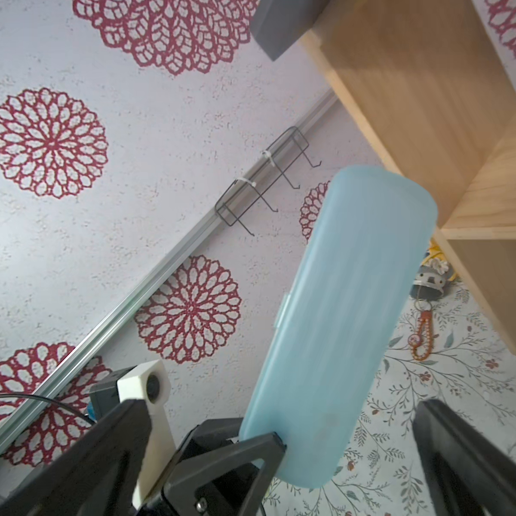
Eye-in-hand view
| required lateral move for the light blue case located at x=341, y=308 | Right |
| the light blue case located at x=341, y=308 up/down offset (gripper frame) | Down by 3 cm |
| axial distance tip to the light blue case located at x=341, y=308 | 10 cm |
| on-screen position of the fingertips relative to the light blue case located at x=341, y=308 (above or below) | Below |
